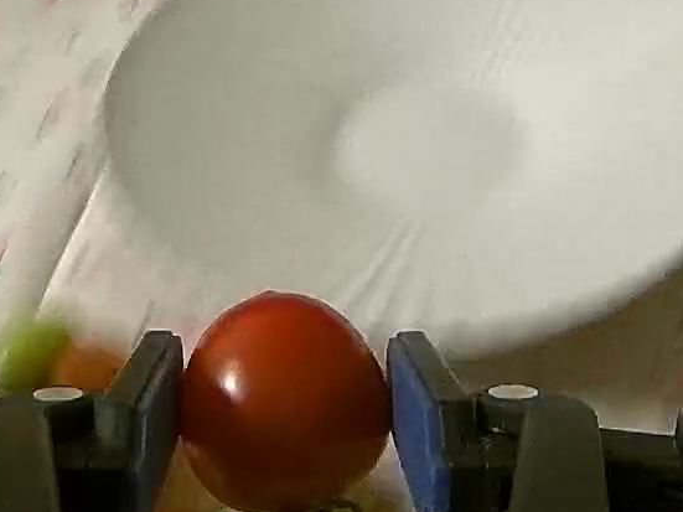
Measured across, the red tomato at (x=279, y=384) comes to 3.2cm.
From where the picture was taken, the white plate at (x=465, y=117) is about 32.0cm away.
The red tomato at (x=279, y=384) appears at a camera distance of 13.0cm.
